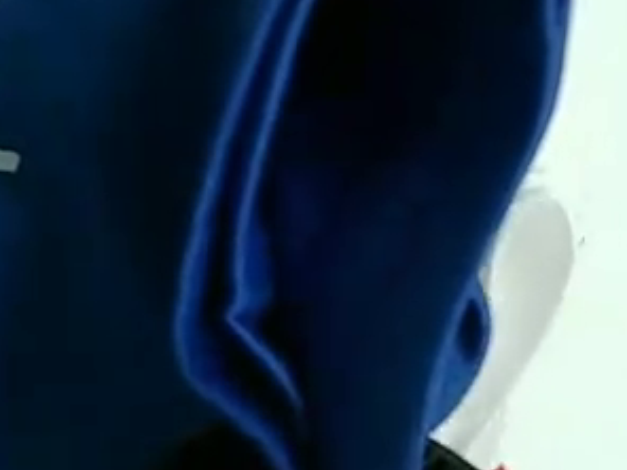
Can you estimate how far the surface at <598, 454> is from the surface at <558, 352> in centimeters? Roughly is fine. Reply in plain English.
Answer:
About 3 centimeters.
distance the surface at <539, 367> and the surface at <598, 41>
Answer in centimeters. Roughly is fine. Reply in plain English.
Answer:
Close to 11 centimeters.
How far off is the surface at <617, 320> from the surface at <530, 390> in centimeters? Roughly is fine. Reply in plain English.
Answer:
Straight line: 4 centimeters.
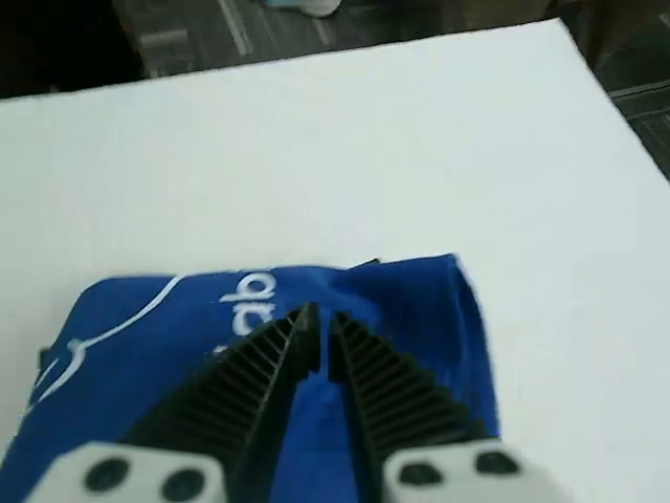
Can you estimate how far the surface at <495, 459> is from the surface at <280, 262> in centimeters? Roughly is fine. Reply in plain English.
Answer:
About 20 centimeters.
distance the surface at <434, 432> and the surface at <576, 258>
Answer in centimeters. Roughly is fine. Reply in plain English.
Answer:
Close to 24 centimeters.
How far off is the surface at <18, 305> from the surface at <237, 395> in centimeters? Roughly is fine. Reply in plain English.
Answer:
Straight line: 20 centimeters.
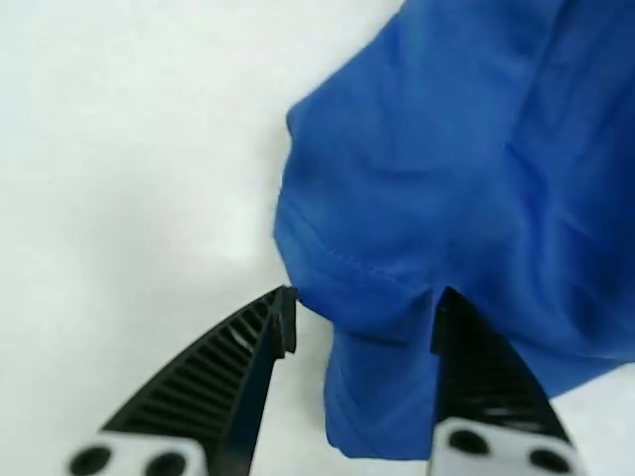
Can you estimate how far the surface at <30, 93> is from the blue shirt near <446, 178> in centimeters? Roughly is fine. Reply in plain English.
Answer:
About 17 centimeters.
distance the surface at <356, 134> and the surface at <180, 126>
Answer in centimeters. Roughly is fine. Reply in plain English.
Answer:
Close to 7 centimeters.
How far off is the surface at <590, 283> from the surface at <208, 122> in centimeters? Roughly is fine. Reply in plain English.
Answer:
Straight line: 14 centimeters.
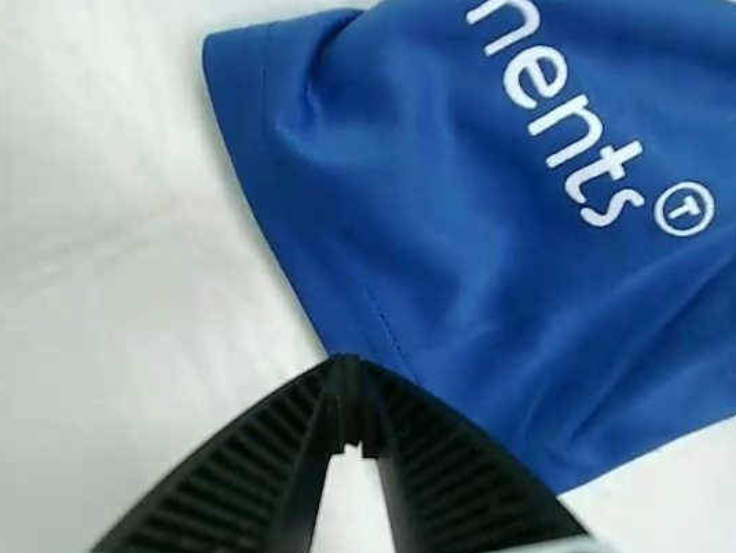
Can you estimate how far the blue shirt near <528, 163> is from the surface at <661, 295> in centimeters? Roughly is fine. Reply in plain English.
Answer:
About 5 centimeters.
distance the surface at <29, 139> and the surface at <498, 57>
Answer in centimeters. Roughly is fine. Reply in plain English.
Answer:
Close to 13 centimeters.
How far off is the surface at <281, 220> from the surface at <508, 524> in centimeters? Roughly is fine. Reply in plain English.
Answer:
Straight line: 11 centimeters.
